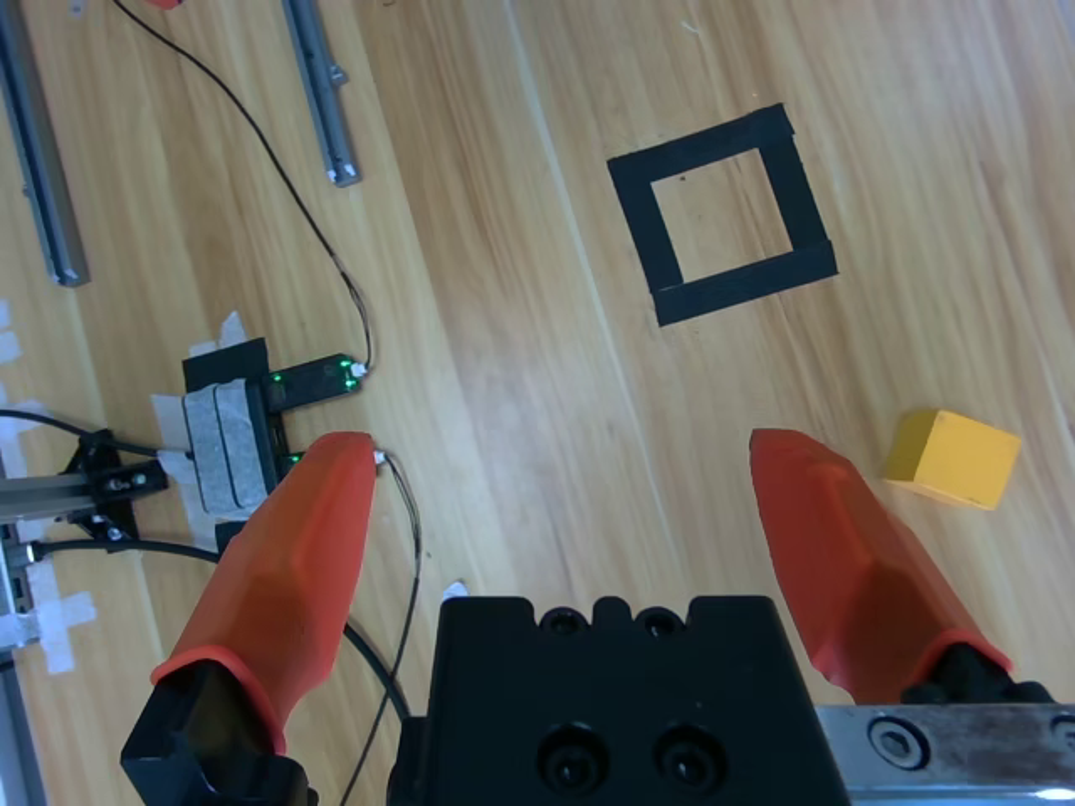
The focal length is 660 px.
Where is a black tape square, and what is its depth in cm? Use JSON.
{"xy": [723, 217], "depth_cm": 37.1}
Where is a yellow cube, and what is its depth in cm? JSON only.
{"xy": [953, 459], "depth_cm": 31.6}
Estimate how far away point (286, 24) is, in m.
0.404
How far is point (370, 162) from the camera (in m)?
0.396
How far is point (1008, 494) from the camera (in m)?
0.348
